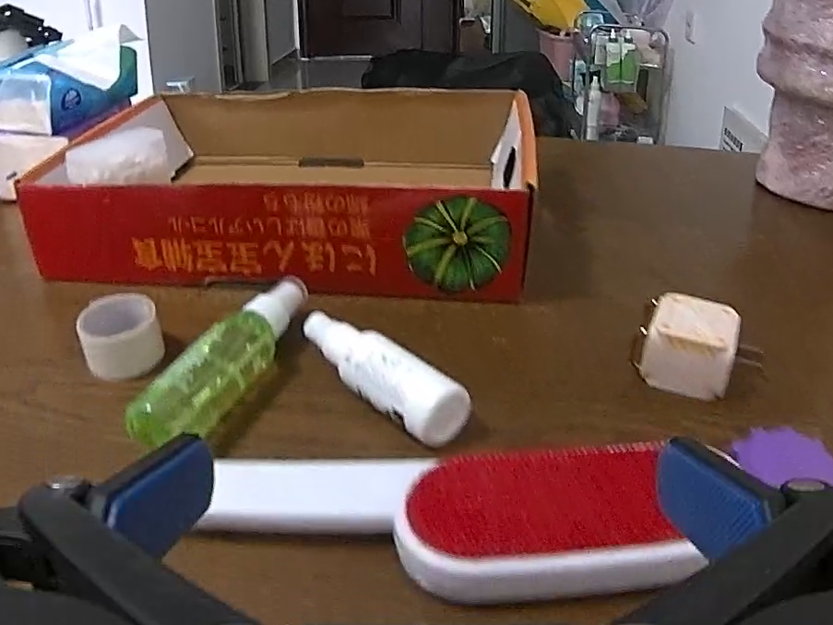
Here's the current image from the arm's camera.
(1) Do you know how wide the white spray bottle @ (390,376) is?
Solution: about 2.9 cm
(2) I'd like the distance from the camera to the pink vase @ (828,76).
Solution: about 47.3 cm
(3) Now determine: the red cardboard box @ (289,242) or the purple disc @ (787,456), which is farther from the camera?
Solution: the red cardboard box
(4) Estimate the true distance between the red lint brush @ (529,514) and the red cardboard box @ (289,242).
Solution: about 22.4 cm
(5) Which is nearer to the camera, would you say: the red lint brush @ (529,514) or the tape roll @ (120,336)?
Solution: the red lint brush
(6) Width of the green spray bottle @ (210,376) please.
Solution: about 3.6 cm
